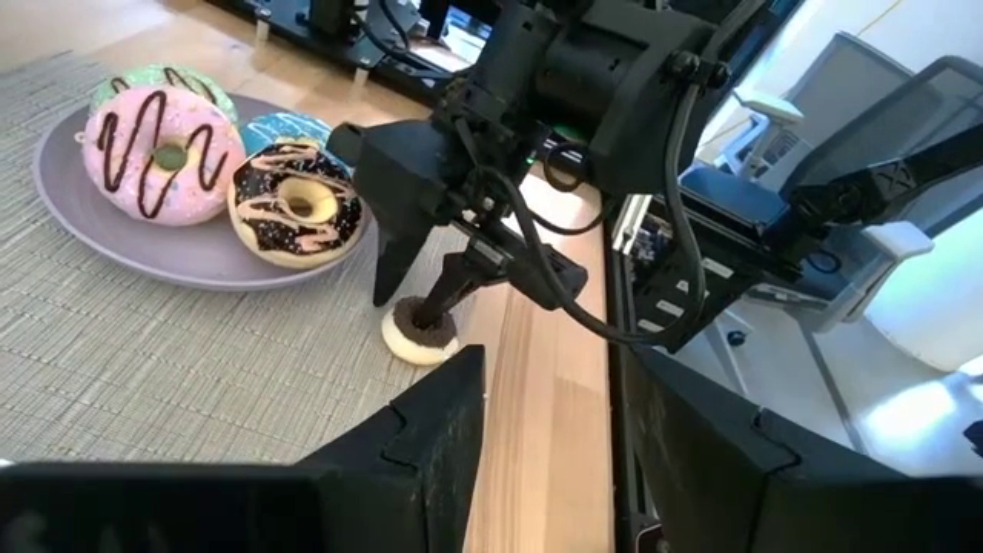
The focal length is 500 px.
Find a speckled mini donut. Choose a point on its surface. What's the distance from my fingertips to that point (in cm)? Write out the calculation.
Where the fingertips would meet: at (542, 369), depth ≈ 11.0 cm
Speckled mini donut: at (295, 205), depth ≈ 31.9 cm
Ahead = object depth - fingertip depth = 31.9 - 11.0 = 20.9 cm
Right of the fingertips ≈ -13.9 cm
Down from the fingertips ≈ -6.9 cm
Straight-line distance = √(ahead² + right² + down²) = √(20.9² + (-13.9)² + (-6.9)²) = 26.0 cm
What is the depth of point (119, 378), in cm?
24.5
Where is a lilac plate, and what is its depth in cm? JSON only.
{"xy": [195, 255], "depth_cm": 30.3}
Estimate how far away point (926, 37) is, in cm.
224.1
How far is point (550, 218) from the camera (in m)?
0.516
